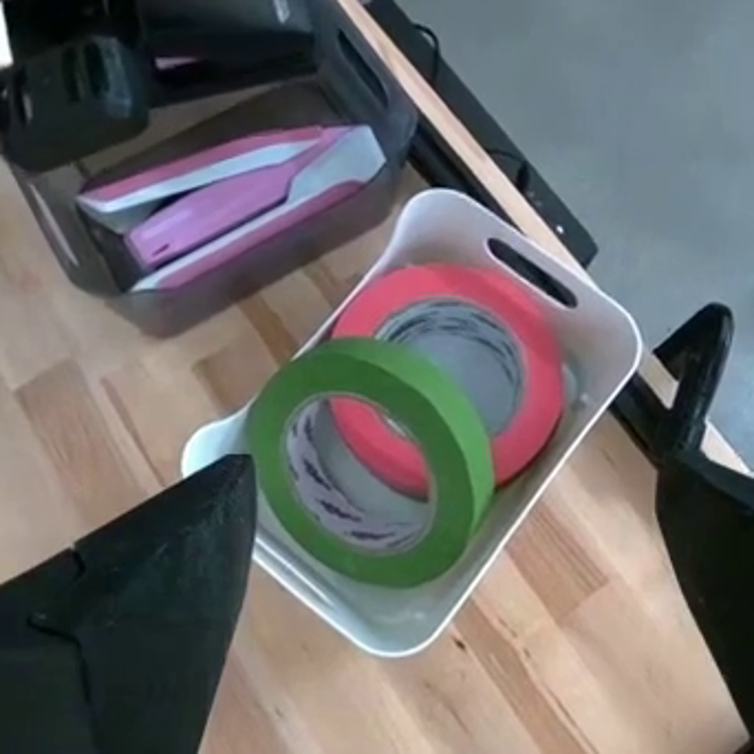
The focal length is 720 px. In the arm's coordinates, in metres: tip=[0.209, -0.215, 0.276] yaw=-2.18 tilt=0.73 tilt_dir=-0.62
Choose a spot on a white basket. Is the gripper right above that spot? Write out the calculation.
White basket: pixel (391, 620)
Spot straight below the gripper: (417, 587)
Offset right in the image ≈ -0.013 m
Offset up in the image ≈ -0.015 m
Image right, in the arm's axes = (cos(yaw), sin(yaw)) = (cos(-2.18), sin(-2.18)) = (-0.572, -0.820)
Image up, in the arm's axes = (-sin(yaw), cos(yaw)) = (0.820, -0.572)
Move = offset right · image right + offset up · image up = -0.013 · (-0.572, -0.820) + (-0.015) · (0.820, -0.572) = (-0.005, 0.019) m
Target = tip + move = (0.209, -0.215) + (-0.005, 0.019) = (0.204, -0.196) m
Length of the move = √((-0.005)² + 0.019²) = 0.01965 m
Lined up (within 0.02 m)? 0.01965 < 0.02, so yes
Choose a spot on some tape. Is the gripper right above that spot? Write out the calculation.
Tape: pixel (391, 547)
Spot straight below the gripper: (417, 587)
Offset right in the image ≈ -0.013 m
Offset up in the image ≈ 0.018 m
Image right, in the arm's axes = (cos(yaw), sin(yaw)) = (cos(-2.18), sin(-2.18)) = (-0.572, -0.820)
Image up, in the arm's axes = (-sin(yaw), cos(yaw)) = (0.820, -0.572)
Move = offset right · image right + offset up · image up = -0.013 · (-0.572, -0.820) + 0.018 · (0.820, -0.572) = (0.022, 0.000) m
Target = tip + move = (0.209, -0.215) + (0.022, 0.000) = (0.231, -0.215) m
Length of the move = √(0.022² + 0.000²) = 0.022 m
Lined up (within 0.02 m)? 0.022 ≥ 0.02, so no
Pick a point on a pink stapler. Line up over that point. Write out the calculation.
Pink stapler: pixel (267, 179)
Spot straight below the gripper: (417, 587)
Offset right in the image ≈ -0.086 m
Offset up in the image ≈ 0.226 m
Image right, in the arm's axes = (cos(yaw), sin(yaw)) = (cos(-2.18), sin(-2.18)) = (-0.572, -0.820)
Image up, in the arm's axes = (-sin(yaw), cos(yaw)) = (0.820, -0.572)
Move = offset right · image right + offset up · image up = -0.086 · (-0.572, -0.820) + 0.226 · (0.820, -0.572) = (0.235, -0.059) m
Target = tip + move = (0.209, -0.215) + (0.235, -0.059) = (0.444, -0.274) m
Length of the move = √(0.235² + (-0.059)²) = 0.242 m
Lined up to begin with (within 0.02 m)? 0.242 ≥ 0.02, so no
